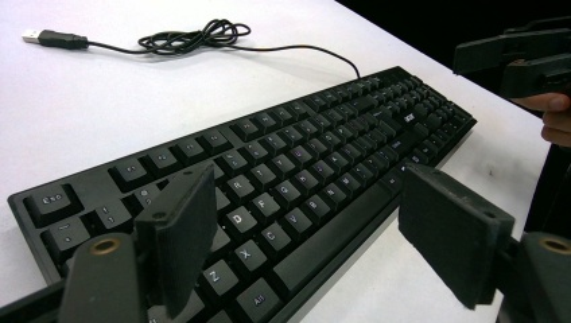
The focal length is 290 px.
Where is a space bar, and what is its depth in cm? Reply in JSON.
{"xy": [310, 257], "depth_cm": 16.3}
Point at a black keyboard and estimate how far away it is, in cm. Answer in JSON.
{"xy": [310, 158], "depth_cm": 21.5}
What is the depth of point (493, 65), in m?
0.250
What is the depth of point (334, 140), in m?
0.239
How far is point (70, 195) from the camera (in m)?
0.148
